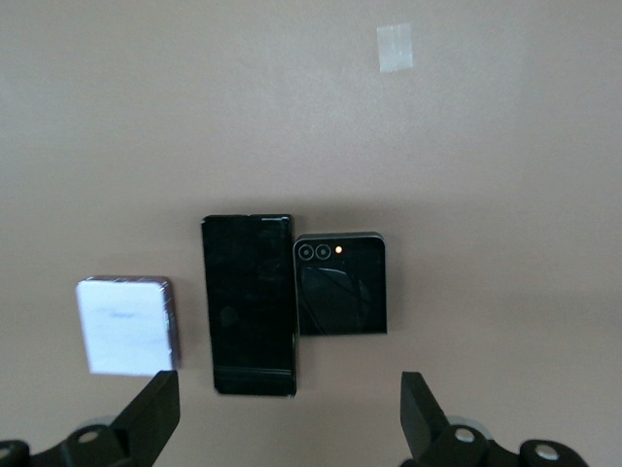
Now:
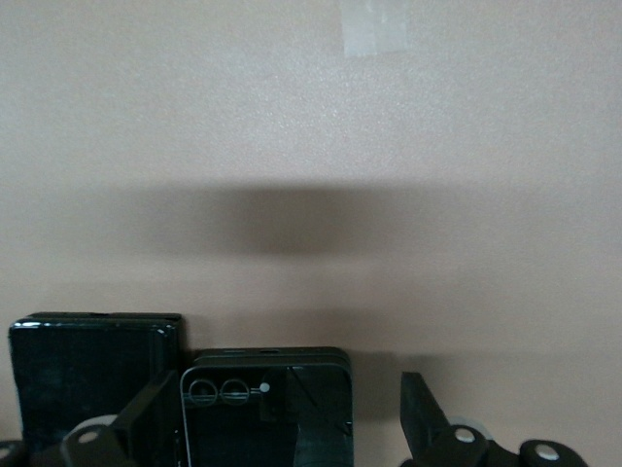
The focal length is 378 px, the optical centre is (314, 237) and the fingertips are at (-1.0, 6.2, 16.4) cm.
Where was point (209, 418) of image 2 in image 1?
[308, 268]
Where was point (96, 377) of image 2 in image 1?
[247, 247]
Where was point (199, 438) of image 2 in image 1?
[303, 279]
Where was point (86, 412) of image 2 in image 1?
[241, 268]
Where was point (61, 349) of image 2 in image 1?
[229, 231]
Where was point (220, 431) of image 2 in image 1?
[314, 275]
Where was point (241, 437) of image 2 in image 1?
[325, 279]
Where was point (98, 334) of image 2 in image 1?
[249, 221]
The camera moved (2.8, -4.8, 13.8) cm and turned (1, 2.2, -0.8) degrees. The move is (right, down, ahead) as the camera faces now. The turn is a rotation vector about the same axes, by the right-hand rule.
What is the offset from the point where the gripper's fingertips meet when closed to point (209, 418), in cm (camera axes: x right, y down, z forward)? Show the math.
Match in image 1: (308, 268)
Lens distortion: small
Without the rotation = (308, 268) rotated by (-1, -2.2, 0.8) degrees = (293, 275)
Parallax in y = 275 − 418 = -143 px
Pixels from centre = 275 − 237 = 38 px
Depth = (focal length × move down − pixels from centre × move ahead) / parallax = (378 × (-4.8) − 38 × 13.8) / (-143) = (-1814.4 − 524.4) / (-143) = -2338.8 / (-143) = 16.4 cm
Right of the camera = (x − centre x) × depth / focal length = (209 − 314) × 16.4 / 378 = -4.6 cm
Down from the camera = (y − centre y) × depth / focal length = (418 − 237) × 16.4 / 378 = 7.9 cm
From the fingertips = (right, down, depth) − fingertips = (-4.6, 7.9, 16.4) − (-1.0, 6.2, 16.4) = (-3.6, 1.7, 0.0) cm
If I closed now, would that point be between the fingertips? maybe
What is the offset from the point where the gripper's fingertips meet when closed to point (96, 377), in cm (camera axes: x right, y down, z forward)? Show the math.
Match in image 1: (247, 247)
Lens distortion: small
Without the rotation = (247, 247) rotated by (-1, -2.2, 0.8) degrees = (232, 253)
Parallax in x = 232 − 96 = 136 px
Pixels from centre = 232 − 314 = -82 px
Depth = (focal length × move right − pixels from centre × move ahead) / parallax = (378 × 2.8 − (-82) × 13.8) / 136 = (1058.4 − (-1131.6)) / 136 = 2190 / 136 = 16.1 cm
Right of the camera = (x − centre x) × depth / focal length = (96 − 314) × 16.1 / 378 = -9.3 cm
Down from the camera = (y − centre y) × depth / focal length = (377 − 237) × 16.1 / 378 = 6.0 cm
From the fingertips = (right, down, depth) − fingertips = (-9.3, 6.0, 16.1) − (-1.0, 6.2, 16.4) = (-8.3, -0.2, -0.3) cm
If I closed now, would that point be between the fingertips? no
